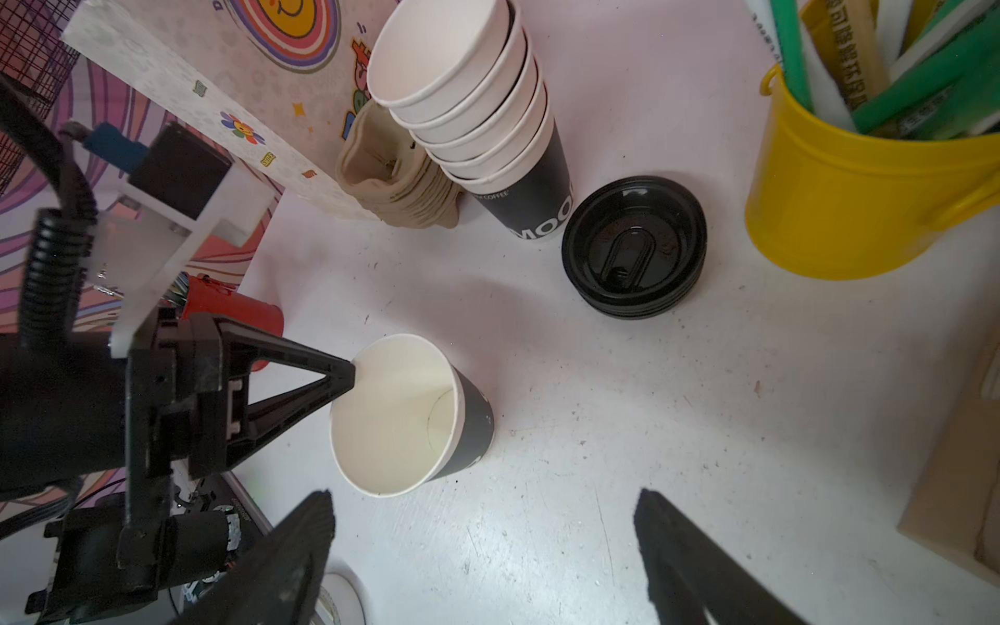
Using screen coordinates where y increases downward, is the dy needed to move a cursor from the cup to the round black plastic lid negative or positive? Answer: Positive.
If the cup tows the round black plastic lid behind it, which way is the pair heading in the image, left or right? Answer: Left.
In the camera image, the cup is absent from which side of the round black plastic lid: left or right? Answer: Right.
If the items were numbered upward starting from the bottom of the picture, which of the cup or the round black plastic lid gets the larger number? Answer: The cup.
